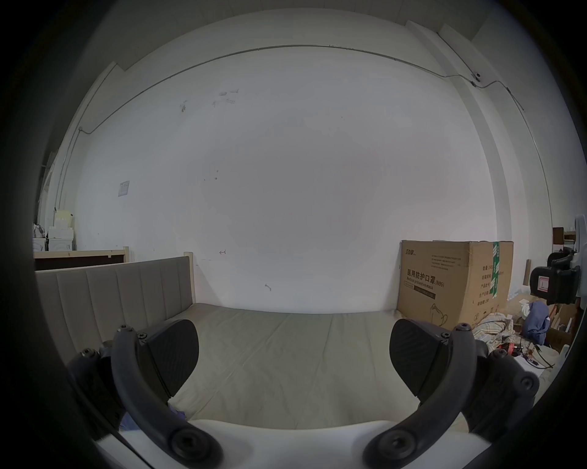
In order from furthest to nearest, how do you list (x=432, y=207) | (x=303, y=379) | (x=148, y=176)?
(x=148, y=176)
(x=432, y=207)
(x=303, y=379)

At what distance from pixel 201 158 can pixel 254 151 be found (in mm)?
458

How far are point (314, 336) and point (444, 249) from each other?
77.5 centimetres

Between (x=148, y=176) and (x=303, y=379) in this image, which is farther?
(x=148, y=176)

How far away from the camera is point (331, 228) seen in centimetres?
111.0

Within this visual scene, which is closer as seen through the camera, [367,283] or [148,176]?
[367,283]

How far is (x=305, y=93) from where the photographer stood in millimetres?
1144

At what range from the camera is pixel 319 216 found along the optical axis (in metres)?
1.116

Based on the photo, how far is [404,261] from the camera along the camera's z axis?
40.17 inches

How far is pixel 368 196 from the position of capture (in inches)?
43.21

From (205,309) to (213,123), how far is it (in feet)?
4.894

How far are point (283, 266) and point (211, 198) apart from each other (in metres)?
0.716

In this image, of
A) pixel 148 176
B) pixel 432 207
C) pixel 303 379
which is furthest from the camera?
pixel 148 176

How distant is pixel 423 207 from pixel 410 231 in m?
0.235

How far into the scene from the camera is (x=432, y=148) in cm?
105.7

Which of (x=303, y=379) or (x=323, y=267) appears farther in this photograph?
(x=323, y=267)

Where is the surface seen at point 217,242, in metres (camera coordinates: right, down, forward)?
(-0.542, 0.053, 1.154)

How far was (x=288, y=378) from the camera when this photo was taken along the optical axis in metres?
0.468

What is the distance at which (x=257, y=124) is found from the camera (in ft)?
3.812

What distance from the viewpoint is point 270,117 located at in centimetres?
115.7

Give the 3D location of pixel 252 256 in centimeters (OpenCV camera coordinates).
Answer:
(-27.5, 14.7, 113.6)

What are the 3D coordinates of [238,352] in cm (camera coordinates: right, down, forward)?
(-23.6, 49.8, 60.3)

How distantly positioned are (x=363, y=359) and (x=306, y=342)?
277 mm
